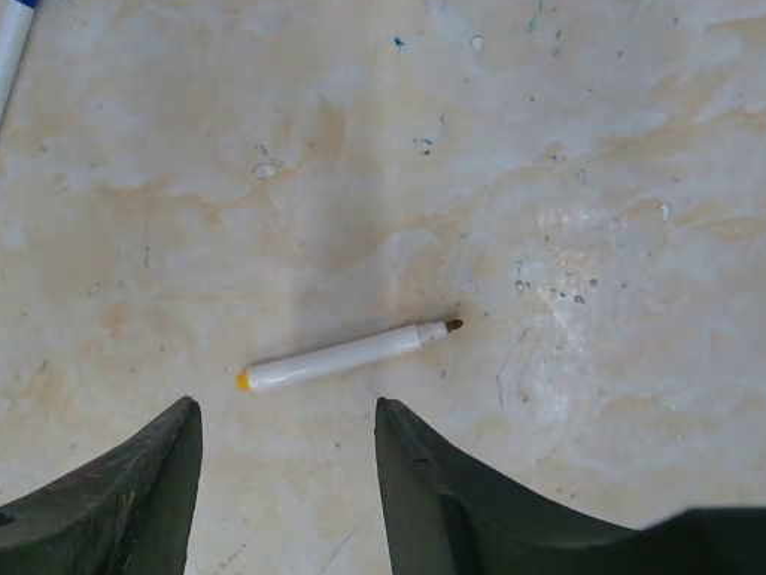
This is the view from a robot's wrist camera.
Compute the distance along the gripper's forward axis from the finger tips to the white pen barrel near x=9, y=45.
14.2 cm
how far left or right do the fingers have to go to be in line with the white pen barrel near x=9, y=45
Left by 10.7 cm
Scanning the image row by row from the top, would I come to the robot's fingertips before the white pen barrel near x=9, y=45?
No
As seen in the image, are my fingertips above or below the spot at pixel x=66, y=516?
Above
